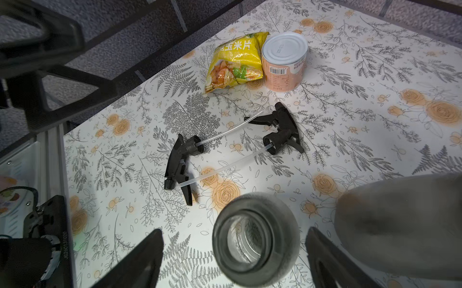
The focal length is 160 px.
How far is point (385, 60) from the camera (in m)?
0.291
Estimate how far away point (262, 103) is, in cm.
30.7
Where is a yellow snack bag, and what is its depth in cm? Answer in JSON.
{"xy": [234, 68], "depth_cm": 29.7}
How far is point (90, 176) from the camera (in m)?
0.316
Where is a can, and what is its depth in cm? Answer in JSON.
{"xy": [284, 49], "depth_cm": 26.9}
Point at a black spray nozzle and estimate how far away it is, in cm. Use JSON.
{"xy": [279, 118], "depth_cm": 26.6}
